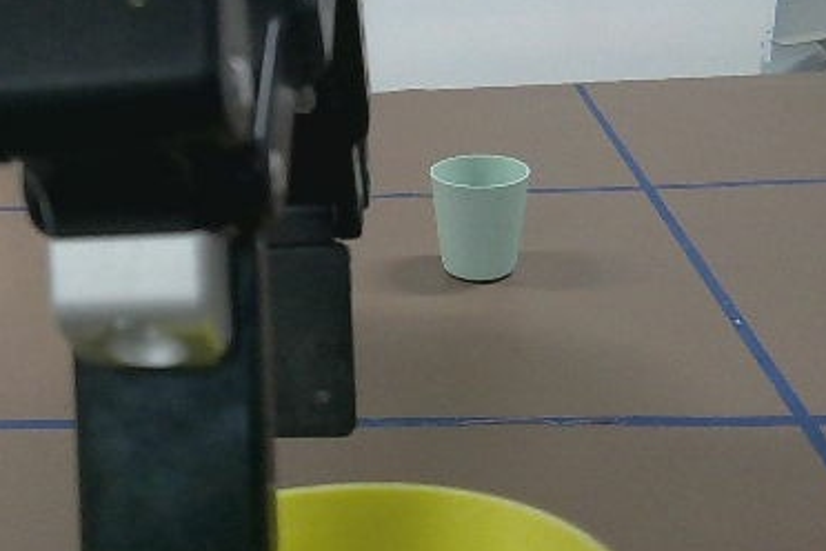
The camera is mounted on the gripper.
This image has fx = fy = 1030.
Prompt: What's the biggest dimension of the cup at 482,192? Roughly is fine. Tell me briefly.
Response: Around 10 cm, longest side.

Prompt: More than 5 cm wide: is that true of the cup at 482,192? Write 1 for yes and 0 for no.
Response: 1

Prompt: What's the z-distance of the cup at 482,192 from the camera? Roughly is fine. Tell me briefly.
Response: Roughly 78 cm.

